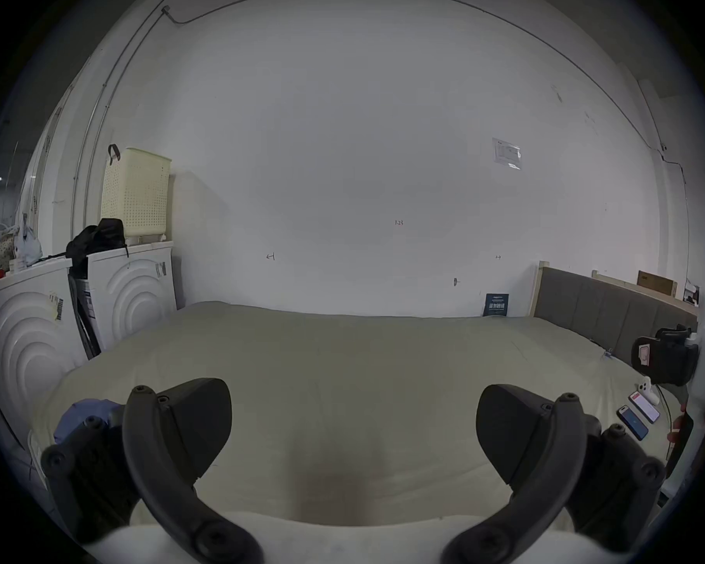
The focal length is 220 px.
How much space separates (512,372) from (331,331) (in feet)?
2.218

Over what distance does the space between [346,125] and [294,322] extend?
3.249 feet

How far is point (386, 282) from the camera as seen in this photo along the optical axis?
1100 mm

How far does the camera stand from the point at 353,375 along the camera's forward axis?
572 millimetres

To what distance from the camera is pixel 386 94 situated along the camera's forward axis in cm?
89.2

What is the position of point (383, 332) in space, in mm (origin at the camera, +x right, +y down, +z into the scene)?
(127, 205, 879)

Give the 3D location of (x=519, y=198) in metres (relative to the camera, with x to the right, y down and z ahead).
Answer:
(0.991, -0.498, 1.003)

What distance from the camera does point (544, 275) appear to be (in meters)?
0.983

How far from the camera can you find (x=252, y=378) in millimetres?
514

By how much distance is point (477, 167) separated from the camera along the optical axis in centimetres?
97.6

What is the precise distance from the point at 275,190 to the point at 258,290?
52.5cm

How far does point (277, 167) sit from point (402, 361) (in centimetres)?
104.3

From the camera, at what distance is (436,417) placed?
0.406 m

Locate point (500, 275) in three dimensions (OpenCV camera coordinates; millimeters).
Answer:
(858, -40, 1095)

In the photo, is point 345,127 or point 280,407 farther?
point 345,127

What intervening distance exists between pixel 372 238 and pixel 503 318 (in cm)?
84.7

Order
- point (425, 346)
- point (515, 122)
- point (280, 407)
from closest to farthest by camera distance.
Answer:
point (280, 407)
point (425, 346)
point (515, 122)

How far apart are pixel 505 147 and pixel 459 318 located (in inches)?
41.72

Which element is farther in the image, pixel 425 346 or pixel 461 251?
pixel 461 251

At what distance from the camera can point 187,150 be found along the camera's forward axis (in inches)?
36.89

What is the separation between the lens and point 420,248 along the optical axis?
1067mm

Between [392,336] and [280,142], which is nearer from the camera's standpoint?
[392,336]

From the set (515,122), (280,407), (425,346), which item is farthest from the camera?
(515,122)
